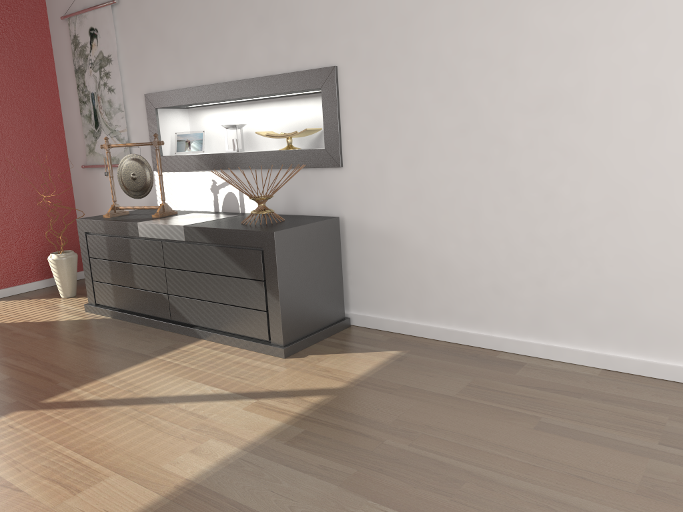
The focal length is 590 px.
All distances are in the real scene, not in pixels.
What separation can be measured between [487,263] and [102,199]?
310cm

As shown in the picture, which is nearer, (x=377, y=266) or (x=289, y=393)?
(x=289, y=393)

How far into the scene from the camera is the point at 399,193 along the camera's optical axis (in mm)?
2929

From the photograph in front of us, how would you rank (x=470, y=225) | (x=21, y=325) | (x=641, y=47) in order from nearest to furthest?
(x=641, y=47) < (x=470, y=225) < (x=21, y=325)

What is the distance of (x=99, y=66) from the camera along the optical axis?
4.18m

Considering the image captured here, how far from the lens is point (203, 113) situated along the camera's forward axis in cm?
402

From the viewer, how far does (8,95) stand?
4291 millimetres

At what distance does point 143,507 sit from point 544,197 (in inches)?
75.1

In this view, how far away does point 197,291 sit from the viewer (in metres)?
3.13

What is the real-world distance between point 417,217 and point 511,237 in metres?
0.48

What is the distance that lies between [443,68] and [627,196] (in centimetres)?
97

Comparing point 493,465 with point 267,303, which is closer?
point 493,465

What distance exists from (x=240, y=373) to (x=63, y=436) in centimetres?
76

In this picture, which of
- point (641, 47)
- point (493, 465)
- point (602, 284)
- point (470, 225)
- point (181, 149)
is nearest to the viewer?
point (493, 465)

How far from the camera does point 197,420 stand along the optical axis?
2.23m

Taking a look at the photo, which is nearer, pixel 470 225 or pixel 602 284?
pixel 602 284

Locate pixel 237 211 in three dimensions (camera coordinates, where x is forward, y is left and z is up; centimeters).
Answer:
(365, 64, 28)

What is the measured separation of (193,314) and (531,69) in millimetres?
2057

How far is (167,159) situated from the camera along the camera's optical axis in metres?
3.93

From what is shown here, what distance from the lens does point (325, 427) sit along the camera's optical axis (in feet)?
6.95

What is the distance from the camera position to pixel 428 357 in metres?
2.72

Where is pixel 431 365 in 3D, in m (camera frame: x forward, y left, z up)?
(2.63, -0.40, -0.48)

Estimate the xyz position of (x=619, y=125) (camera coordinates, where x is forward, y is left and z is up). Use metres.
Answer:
(2.28, -1.07, 0.51)
